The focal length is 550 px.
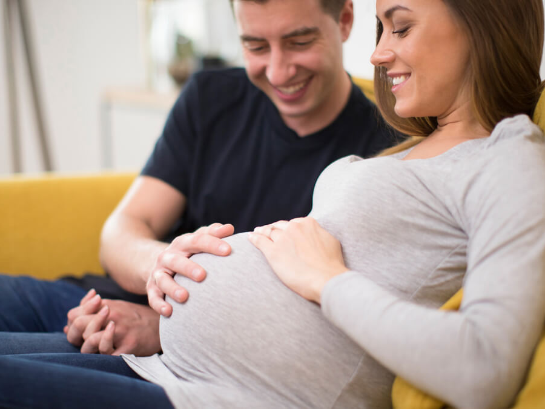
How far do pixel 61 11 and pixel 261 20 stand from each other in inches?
99.6

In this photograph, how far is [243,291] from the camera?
31.6 inches

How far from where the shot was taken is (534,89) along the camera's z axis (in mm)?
877

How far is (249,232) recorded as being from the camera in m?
0.89

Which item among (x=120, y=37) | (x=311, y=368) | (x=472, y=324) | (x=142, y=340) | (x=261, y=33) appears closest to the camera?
(x=472, y=324)

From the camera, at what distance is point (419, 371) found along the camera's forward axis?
64 centimetres

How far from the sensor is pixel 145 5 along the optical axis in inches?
113

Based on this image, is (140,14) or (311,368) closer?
(311,368)

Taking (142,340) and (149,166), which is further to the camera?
(149,166)

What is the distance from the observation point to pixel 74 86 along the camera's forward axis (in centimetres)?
337

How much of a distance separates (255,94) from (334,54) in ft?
0.73

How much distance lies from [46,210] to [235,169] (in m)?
0.51

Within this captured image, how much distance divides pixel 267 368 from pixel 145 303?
50cm

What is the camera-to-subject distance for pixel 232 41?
2.61 m

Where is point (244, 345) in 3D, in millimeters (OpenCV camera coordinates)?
(-39, 198, 773)

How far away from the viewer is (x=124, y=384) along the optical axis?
72cm

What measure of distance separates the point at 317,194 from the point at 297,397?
0.33m

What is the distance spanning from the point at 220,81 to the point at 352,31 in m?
0.35

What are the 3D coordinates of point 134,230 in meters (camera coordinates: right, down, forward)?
(-0.32, 0.06, 1.26)

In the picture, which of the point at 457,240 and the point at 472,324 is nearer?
the point at 472,324

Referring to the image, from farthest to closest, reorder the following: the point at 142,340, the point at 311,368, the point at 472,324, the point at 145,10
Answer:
the point at 145,10
the point at 142,340
the point at 311,368
the point at 472,324

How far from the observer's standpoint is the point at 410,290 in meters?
0.77

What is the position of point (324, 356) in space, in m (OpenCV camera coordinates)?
(0.07, 0.21, 0.76)
